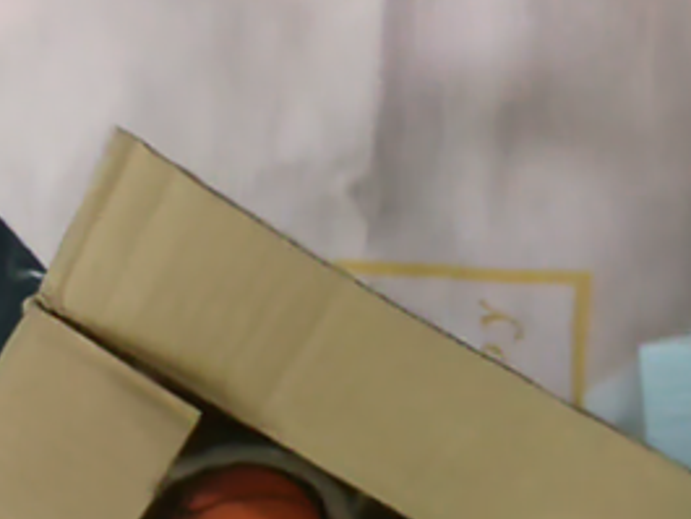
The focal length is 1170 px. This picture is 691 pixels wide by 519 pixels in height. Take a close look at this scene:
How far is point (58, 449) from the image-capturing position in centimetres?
30.8

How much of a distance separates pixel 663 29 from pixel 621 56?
0.061 feet

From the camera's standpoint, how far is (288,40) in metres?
0.467

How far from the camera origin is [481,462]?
1.014 ft

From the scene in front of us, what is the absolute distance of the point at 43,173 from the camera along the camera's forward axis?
45.4 centimetres

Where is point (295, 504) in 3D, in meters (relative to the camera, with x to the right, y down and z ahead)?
(-0.017, 0.085, 0.407)

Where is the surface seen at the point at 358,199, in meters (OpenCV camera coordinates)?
(0.005, -0.023, 0.466)

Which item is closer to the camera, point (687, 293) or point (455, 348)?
point (455, 348)

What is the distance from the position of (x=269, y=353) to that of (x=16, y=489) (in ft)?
0.256

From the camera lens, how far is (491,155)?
473 millimetres

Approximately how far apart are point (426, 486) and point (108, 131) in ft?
0.700

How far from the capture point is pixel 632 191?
47.9cm

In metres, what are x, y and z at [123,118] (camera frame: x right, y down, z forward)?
(-0.086, -0.055, 0.458)

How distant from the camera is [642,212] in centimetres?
47.9

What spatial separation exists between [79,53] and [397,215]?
14.0 centimetres

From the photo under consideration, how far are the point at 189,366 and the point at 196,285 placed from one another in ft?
0.078

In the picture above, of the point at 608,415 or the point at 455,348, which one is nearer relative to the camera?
the point at 455,348

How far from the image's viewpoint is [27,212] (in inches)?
17.82

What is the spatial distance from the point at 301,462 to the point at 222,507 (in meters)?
0.031

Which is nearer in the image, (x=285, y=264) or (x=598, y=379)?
(x=285, y=264)

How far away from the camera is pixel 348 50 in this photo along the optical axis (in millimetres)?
469
